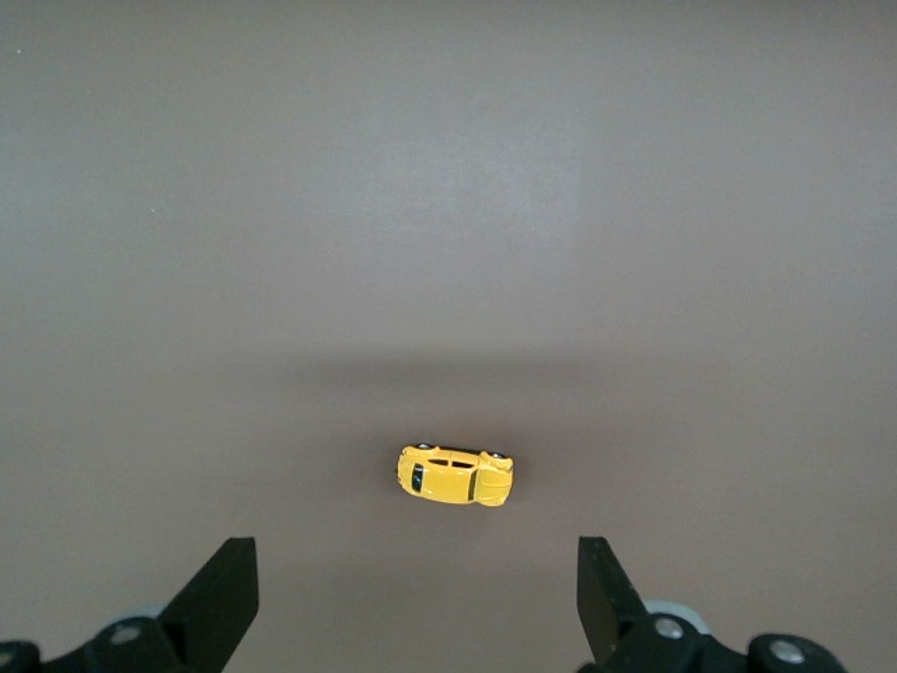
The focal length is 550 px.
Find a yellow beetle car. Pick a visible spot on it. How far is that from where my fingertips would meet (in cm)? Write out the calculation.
Where the fingertips would meet: at (418, 548), depth ≈ 16.4 cm
Yellow beetle car: at (450, 476), depth ≈ 47.9 cm
Forward = object depth - fingertip depth = 47.9 - 16.4 = 31.5 cm
Right of the fingertips ≈ 0.8 cm
Down from the fingertips ≈ 5.5 cm
Straight-line distance = √(forward² + right² + down²) = √(31.5² + 0.8² + 5.5²) = 32.0 cm
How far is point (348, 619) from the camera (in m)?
0.54
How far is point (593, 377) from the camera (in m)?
0.50
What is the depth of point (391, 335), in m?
0.50
